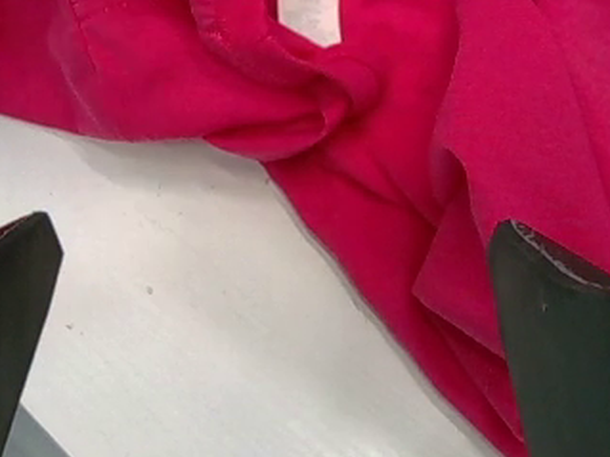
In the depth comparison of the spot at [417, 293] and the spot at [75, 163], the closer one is the spot at [417, 293].
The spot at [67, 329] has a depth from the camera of 0.316 m.
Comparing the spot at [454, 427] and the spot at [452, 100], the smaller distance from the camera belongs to the spot at [452, 100].
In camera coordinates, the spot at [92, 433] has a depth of 0.304 m.
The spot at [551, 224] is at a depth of 0.207 m.
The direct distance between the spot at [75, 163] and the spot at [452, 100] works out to 0.182 m.
